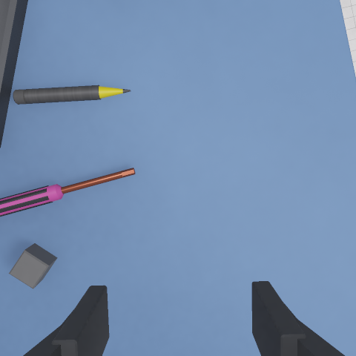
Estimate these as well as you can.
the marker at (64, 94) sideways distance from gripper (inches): left: 3.4
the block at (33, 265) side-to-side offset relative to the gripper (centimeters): left: 11.0
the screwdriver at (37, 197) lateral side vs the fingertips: left
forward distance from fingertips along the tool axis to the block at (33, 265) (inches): 4.5
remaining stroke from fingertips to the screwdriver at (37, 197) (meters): 0.124
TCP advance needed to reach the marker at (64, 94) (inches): 5.0
